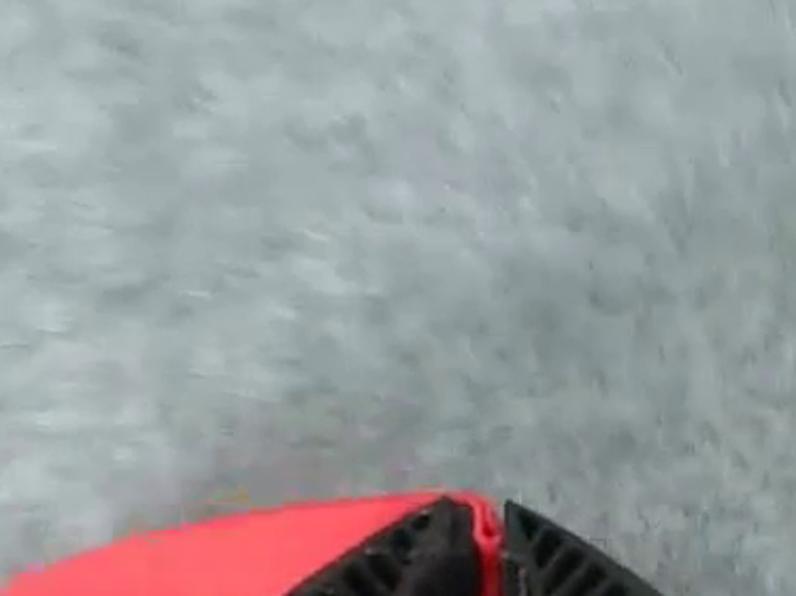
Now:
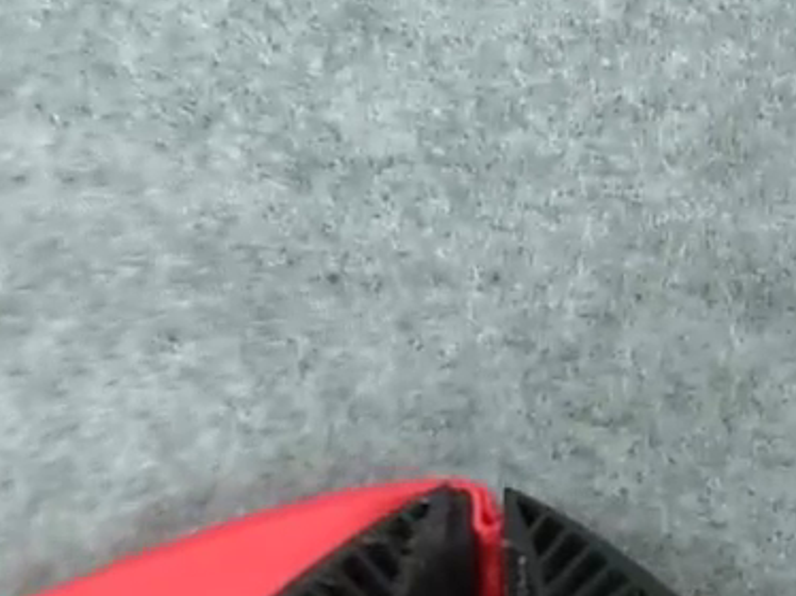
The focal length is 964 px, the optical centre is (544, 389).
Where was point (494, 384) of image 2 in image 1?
[711, 358]
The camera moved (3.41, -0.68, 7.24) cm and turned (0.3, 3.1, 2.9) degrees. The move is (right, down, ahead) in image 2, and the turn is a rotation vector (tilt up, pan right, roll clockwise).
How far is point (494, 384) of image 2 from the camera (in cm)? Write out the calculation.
In image 1: (711, 358)
Lens distortion: small
Without the rotation = (711, 358) rotated by (-0.3, -3.1, -2.9) degrees = (656, 356)
Shift in x = 656 - 494 = 162 px
Pixels from centre = 656 - 544 = 112 px
Depth = (focal length * move right - pixels from centre * move ahead) / shift = (964 * 3.41 - 112 * 7.24) / 162 = (3287.24 - 810.88) / 162 = 2476.36 / 162 = 15.3 cm
